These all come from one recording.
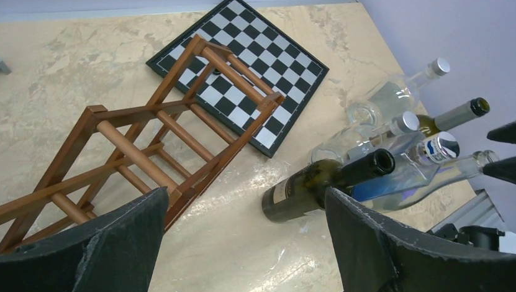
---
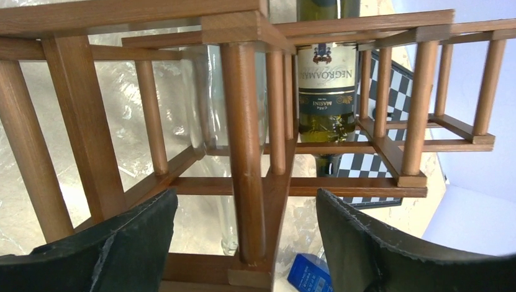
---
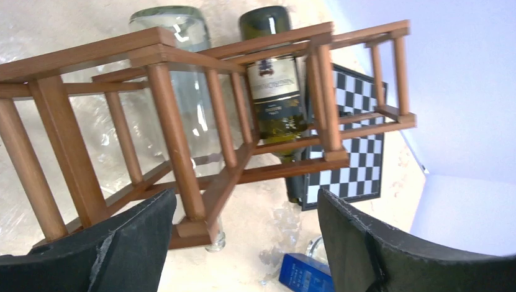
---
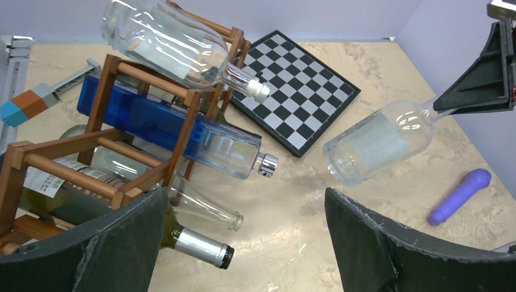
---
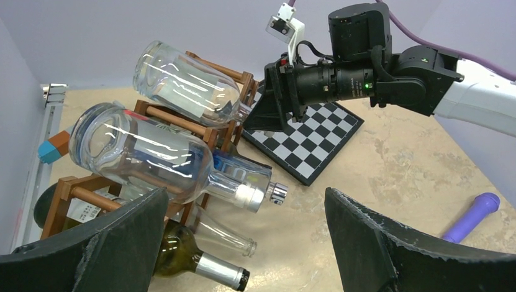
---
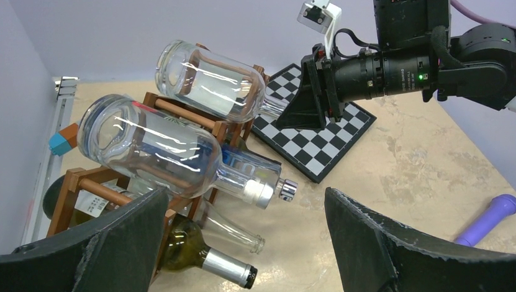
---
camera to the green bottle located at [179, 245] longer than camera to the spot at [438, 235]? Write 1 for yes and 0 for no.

0

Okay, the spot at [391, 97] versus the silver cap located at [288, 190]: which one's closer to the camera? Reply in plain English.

The spot at [391, 97] and the silver cap located at [288, 190] differ in depth, and the closer of them is the silver cap located at [288, 190].

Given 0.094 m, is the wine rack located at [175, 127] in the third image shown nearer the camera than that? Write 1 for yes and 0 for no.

0

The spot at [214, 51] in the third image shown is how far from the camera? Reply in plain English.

The z-distance from the camera to the spot at [214, 51] in the third image shown is 0.24 m.

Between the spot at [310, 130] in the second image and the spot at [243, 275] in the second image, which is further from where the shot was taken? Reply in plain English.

Of the pair the spot at [243, 275] in the second image and the spot at [310, 130] in the second image, the one farther out is the spot at [310, 130] in the second image.

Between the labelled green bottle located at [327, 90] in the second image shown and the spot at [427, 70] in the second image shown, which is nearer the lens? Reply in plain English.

Of the spot at [427, 70] in the second image shown and the labelled green bottle located at [327, 90] in the second image shown, the one in front from the camera's view is the spot at [427, 70] in the second image shown.

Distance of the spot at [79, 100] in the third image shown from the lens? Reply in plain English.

The z-distance from the camera to the spot at [79, 100] in the third image shown is 0.32 m.

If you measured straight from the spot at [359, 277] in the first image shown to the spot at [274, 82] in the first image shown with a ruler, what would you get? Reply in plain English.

Going straight from the spot at [359, 277] in the first image shown to the spot at [274, 82] in the first image shown covers 0.56 m.

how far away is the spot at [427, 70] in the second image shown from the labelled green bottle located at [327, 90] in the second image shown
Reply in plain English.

Taking depth into account, the labelled green bottle located at [327, 90] in the second image shown and the spot at [427, 70] in the second image shown are 0.14 m apart.

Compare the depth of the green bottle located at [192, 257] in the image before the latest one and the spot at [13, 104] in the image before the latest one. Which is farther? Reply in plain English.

When the green bottle located at [192, 257] in the image before the latest one and the spot at [13, 104] in the image before the latest one are compared by camera distance, the farther is the spot at [13, 104] in the image before the latest one.

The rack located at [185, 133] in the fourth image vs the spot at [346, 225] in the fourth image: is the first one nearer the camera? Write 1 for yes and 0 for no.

0

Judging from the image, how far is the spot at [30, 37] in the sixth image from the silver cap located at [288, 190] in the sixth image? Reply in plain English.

Between the spot at [30, 37] in the sixth image and the silver cap located at [288, 190] in the sixth image, the distance is 0.69 m.

